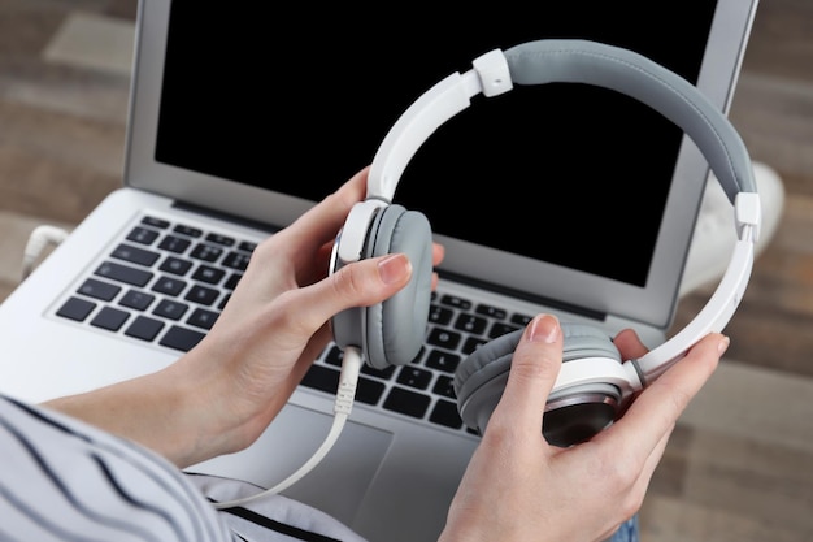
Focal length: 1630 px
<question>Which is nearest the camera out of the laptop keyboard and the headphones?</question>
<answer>headphones</answer>
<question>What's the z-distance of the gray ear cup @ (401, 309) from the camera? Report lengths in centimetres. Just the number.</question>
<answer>68.2</answer>
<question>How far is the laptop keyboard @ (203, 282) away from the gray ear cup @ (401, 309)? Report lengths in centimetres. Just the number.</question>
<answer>21.0</answer>
